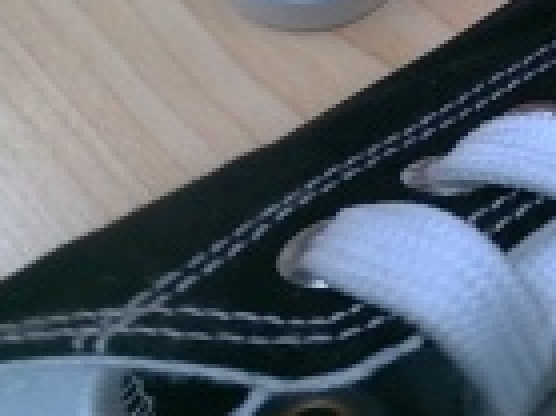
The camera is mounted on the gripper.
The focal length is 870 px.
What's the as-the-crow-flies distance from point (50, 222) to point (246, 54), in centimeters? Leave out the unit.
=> 4.5
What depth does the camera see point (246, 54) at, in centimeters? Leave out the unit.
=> 16.6
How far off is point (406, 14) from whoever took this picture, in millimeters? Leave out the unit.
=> 165
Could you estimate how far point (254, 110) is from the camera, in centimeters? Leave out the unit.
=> 16.4
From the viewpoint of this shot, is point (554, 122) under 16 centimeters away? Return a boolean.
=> True
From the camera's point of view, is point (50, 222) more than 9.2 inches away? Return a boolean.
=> False
